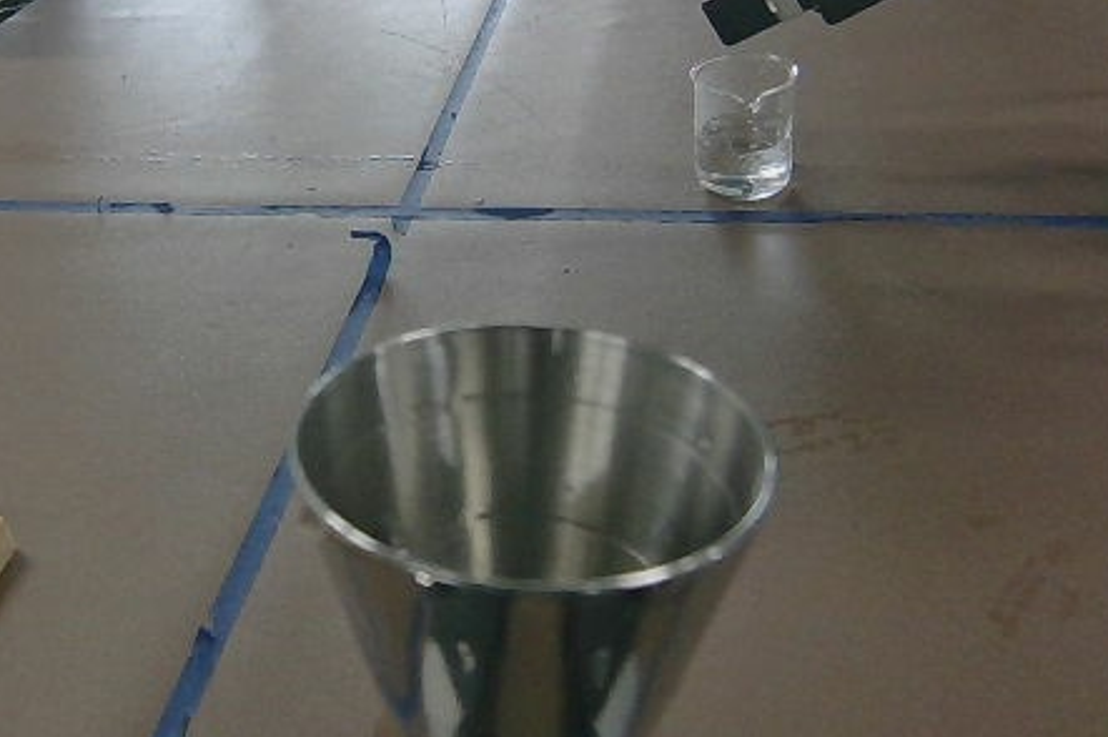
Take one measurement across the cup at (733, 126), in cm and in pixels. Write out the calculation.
Real size: about 4.4 cm
Opposite edges: (695, 126), (790, 126)
Apparent size = 790 - 695 = 95 px
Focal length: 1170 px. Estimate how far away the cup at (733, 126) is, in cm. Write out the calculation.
Depth = focal length * real size / apparent size = 1170 * 4.4 / 95 = 54.2 cm
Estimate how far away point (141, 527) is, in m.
0.42
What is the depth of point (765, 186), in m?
0.56
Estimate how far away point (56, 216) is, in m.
0.64
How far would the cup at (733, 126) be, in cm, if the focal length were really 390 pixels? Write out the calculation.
Depth = focal length * real size / apparent size = 390 * 4.4 / 95 = 18.1 cm
